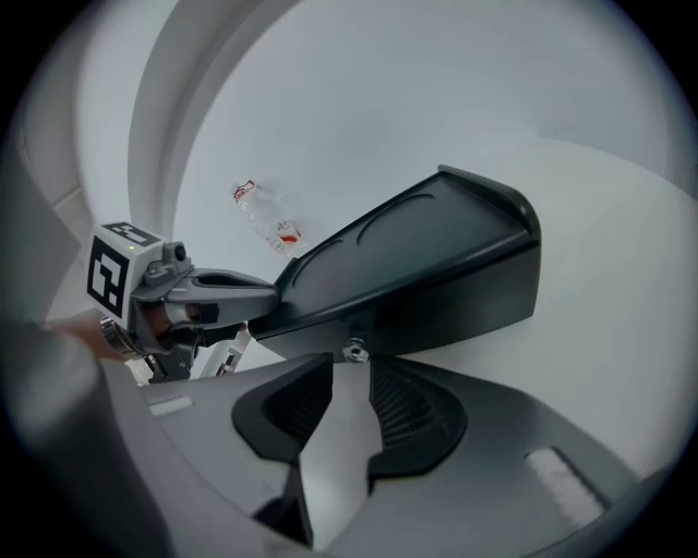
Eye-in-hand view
Out of the spot at pixel [239, 403] and the spot at pixel [449, 266], closest to the camera is the spot at pixel [239, 403].
Out of the spot at pixel [480, 375] and the spot at pixel [249, 274], closest to the camera is the spot at pixel [480, 375].
Out of the spot at pixel [286, 240] and the spot at pixel [498, 227], closest to the camera is the spot at pixel [498, 227].
